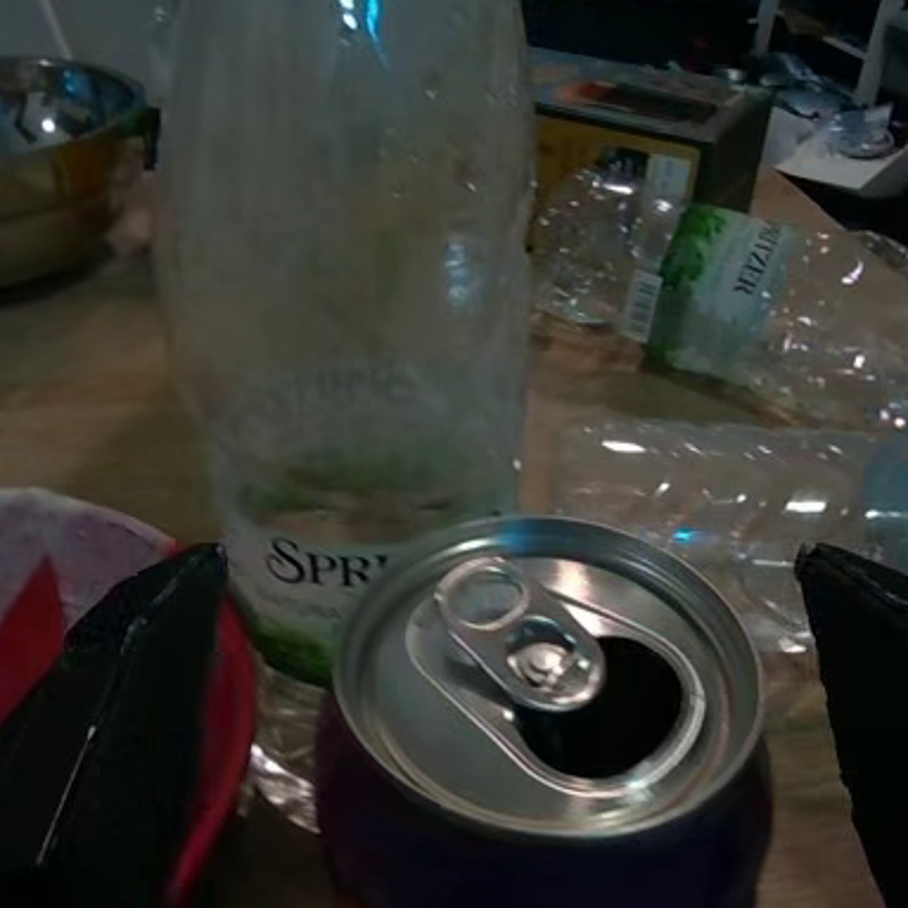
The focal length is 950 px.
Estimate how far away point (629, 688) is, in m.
0.111
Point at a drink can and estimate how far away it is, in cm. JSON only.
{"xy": [544, 788], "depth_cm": 10.0}
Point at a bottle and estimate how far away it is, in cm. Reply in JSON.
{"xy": [342, 212], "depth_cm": 13.5}
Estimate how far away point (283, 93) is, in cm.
12.6
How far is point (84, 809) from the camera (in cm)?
6.7
